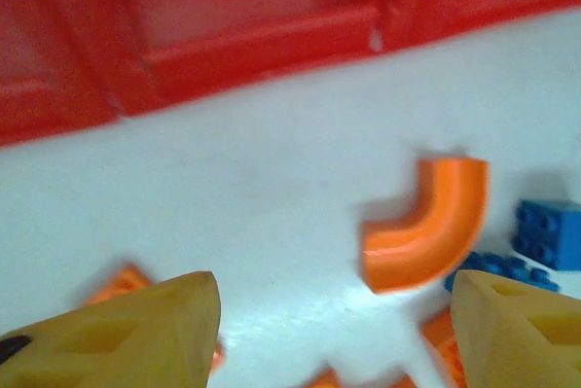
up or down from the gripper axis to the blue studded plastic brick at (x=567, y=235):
down
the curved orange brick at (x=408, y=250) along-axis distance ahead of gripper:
9.5 centimeters
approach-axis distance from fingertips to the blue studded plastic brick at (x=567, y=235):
9.8 centimeters
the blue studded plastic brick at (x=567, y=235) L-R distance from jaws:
right 12.2 centimeters
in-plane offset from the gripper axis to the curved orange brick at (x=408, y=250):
right 3.9 centimeters; down 6.9 centimeters
